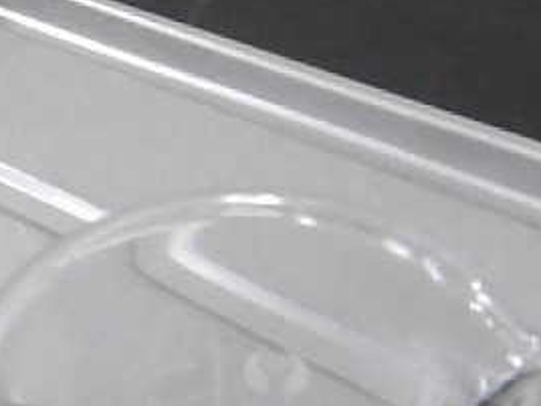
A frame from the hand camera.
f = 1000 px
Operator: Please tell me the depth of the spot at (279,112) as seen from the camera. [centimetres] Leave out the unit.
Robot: 22.1
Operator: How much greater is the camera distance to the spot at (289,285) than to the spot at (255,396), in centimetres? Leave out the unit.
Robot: 2.6
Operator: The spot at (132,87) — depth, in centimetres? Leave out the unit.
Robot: 22.6
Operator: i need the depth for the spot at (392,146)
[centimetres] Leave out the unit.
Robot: 21.0
